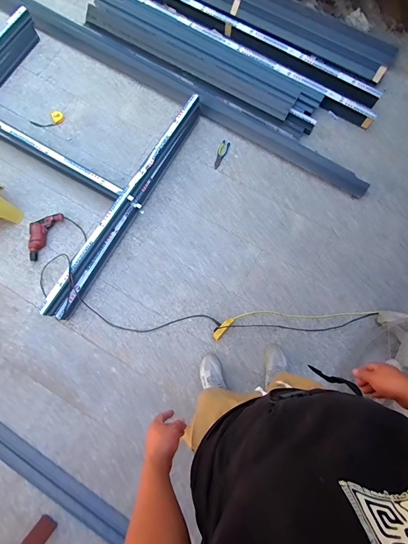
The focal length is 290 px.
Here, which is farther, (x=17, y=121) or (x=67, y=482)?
(x=17, y=121)

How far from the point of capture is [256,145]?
174.9 cm

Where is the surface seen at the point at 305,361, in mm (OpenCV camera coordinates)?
(515, 455, 1473)

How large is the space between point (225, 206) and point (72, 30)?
5.295 feet

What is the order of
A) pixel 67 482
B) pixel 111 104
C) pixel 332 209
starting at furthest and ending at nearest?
pixel 111 104 > pixel 332 209 > pixel 67 482

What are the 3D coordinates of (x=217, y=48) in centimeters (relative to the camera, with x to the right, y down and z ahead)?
(8.5, -142.6, 184.5)

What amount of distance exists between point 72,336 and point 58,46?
6.241 feet

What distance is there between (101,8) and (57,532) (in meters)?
2.965

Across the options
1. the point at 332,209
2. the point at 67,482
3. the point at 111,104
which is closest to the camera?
the point at 67,482

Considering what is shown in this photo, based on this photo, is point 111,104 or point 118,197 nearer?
point 118,197

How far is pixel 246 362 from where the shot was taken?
148.4cm

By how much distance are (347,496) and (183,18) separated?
8.279ft

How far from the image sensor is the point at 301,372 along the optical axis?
146.9 cm

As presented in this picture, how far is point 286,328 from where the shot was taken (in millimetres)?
1518

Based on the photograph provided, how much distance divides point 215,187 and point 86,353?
114.6cm

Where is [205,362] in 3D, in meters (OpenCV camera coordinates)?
(0.006, 0.453, 1.443)

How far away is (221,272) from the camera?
1577 millimetres

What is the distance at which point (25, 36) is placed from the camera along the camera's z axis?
1.863 metres

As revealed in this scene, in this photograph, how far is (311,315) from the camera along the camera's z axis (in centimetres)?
153.5

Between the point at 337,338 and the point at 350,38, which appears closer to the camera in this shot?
the point at 337,338

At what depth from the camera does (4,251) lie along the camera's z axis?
5.202 feet

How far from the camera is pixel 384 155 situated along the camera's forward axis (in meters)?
1.716

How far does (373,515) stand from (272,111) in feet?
6.318
